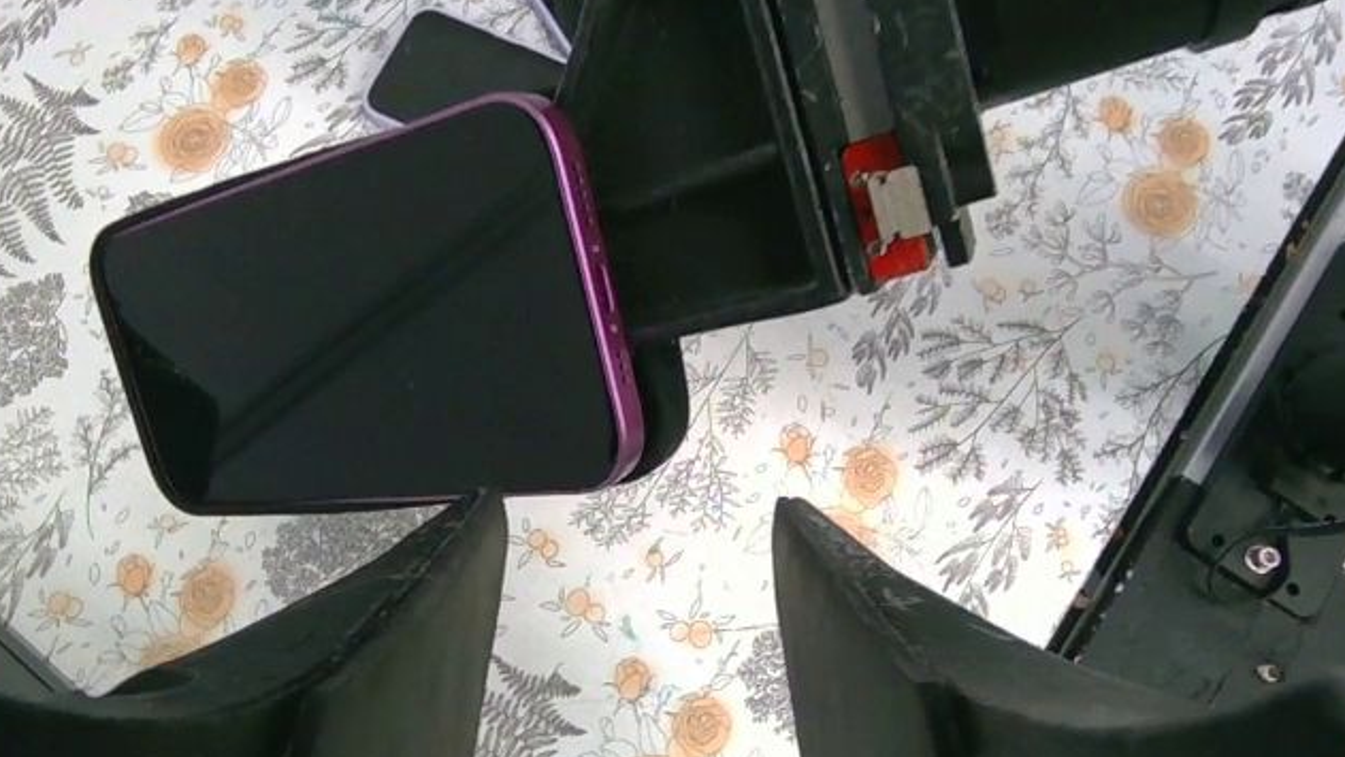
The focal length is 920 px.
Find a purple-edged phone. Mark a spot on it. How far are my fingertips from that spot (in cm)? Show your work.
Where the fingertips would meet: pixel (626, 518), depth ≈ 14.9 cm
Purple-edged phone: pixel (371, 308), depth ≈ 17.8 cm
Forward = object depth − fingertip depth = 17.8 − 14.9 = 2.9 cm
Right of the fingertips ≈ -5.0 cm
Down from the fingertips ≈ -3.7 cm
Straight-line distance = √(forward² + right² + down²) = √(2.9² + (-5.0)² + (-3.7)²) = 6.9 cm
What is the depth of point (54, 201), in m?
0.499
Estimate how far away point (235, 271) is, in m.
0.194
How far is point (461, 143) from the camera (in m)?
0.157
